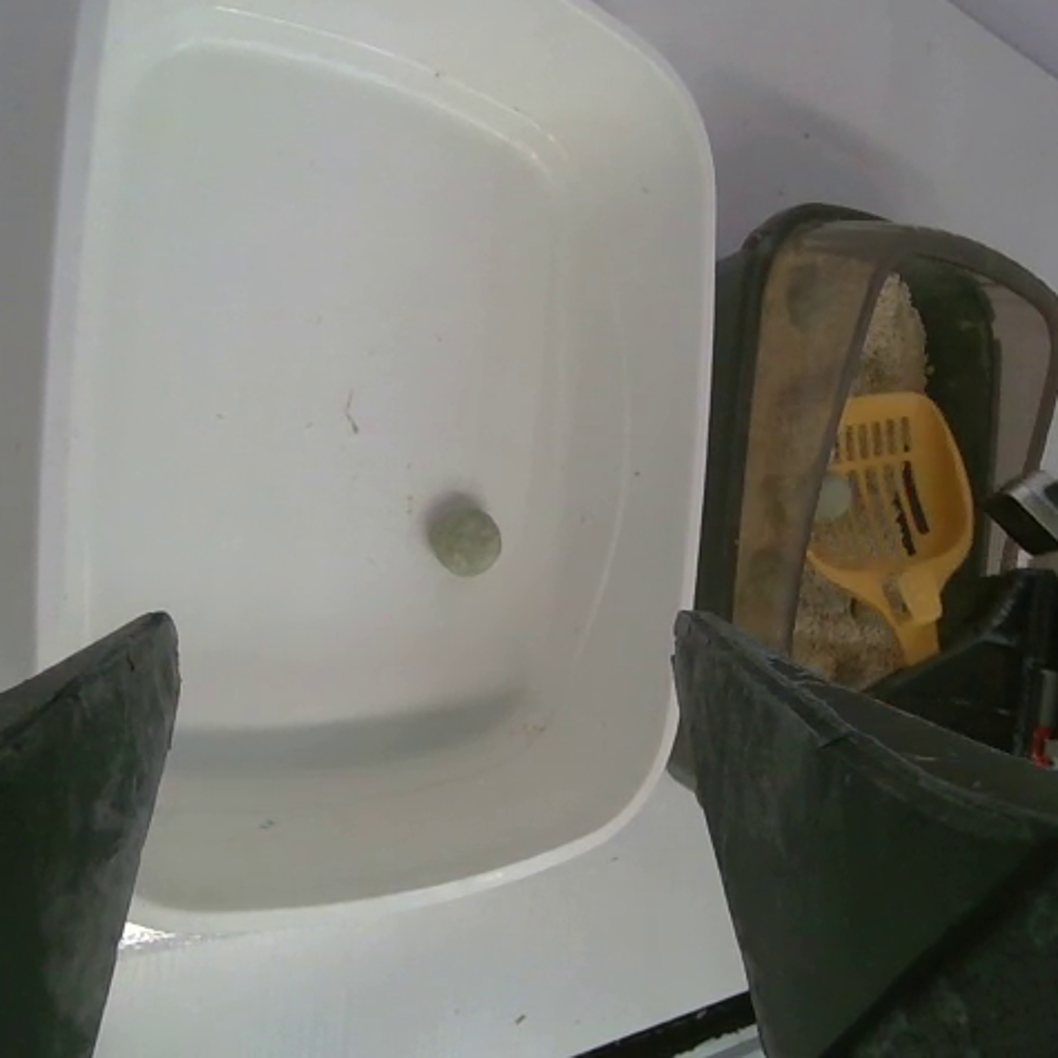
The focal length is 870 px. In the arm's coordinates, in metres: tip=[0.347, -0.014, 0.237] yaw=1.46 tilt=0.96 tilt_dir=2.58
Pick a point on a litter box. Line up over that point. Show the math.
Litter box: pixel (388, 232)
Where the gripper would land: (133, 555)
Gap right in the image ~ 0.113 m
Gap up in the image ~ 0.139 m
Image right, in the arm's axes = (cos(yaw), sin(yaw)) = (cos(1.46), sin(1.46)) = (0.111, 0.994)
Image up, in the arm's axes = (-sin(yaw), cos(yaw)) = (-0.994, 0.111)
Move = gap right * image right + gap up * image up = 0.113 * (0.111, 0.994) + 0.139 * (-0.994, 0.111) = (-0.126, 0.128) m
New position = tip + move = (0.347, -0.014) + (-0.126, 0.128) = (0.221, 0.114) m
Distance to move = sqrt((-0.126)**2 + 0.128**2) = 0.180 m
Lined up before moving (within 0.02 m)? 0.180 >= 0.02, so no
